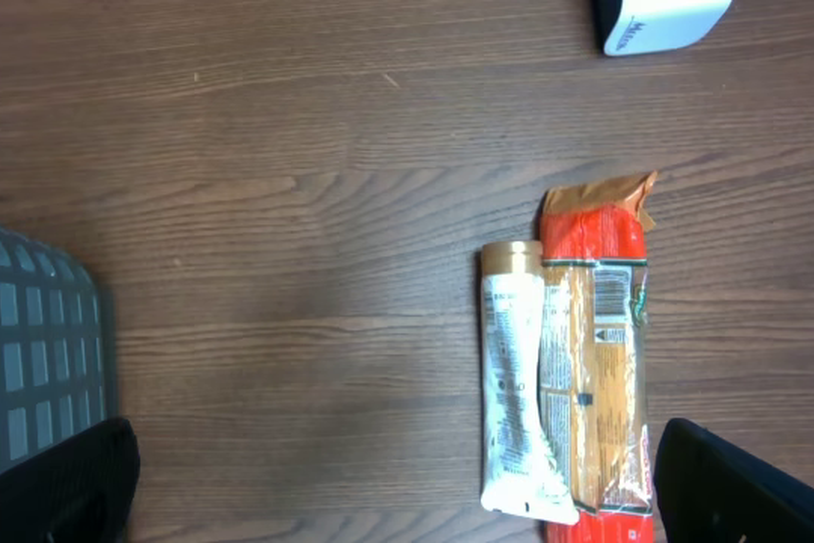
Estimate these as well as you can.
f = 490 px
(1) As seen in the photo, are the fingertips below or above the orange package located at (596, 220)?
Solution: below
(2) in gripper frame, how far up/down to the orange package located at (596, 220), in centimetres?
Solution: down 5.5 centimeters
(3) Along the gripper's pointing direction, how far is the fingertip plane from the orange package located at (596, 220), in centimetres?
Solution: 27.9 centimeters
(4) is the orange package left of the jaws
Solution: no
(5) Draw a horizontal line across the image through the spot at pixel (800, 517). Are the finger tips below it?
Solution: no
